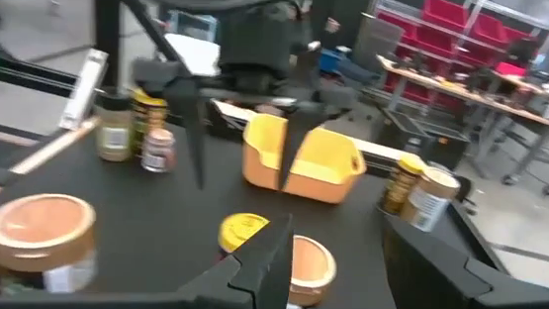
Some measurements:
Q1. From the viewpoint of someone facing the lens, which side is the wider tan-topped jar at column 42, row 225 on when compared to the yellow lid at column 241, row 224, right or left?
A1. right

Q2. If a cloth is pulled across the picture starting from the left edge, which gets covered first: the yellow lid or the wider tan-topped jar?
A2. the wider tan-topped jar

